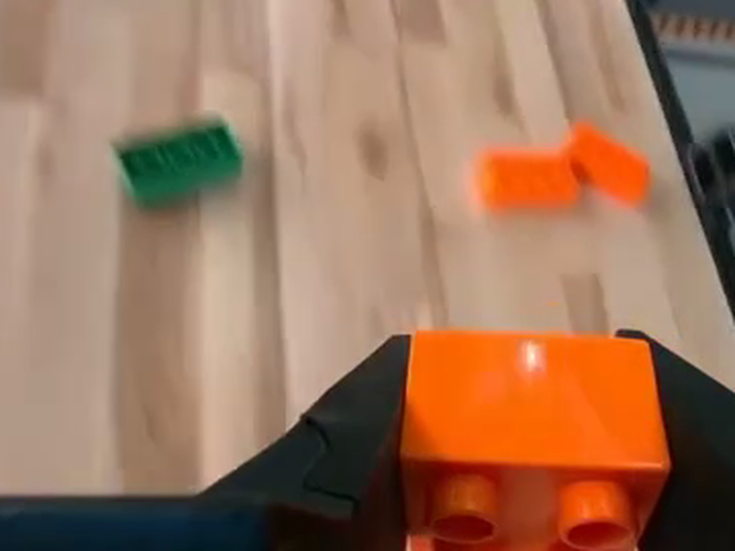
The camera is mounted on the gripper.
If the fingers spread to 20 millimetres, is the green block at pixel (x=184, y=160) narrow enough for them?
no
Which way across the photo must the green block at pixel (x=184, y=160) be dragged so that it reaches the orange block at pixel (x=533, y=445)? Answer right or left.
right
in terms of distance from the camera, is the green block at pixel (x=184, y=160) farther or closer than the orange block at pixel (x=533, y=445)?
farther
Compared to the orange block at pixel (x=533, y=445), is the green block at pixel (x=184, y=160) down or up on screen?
up
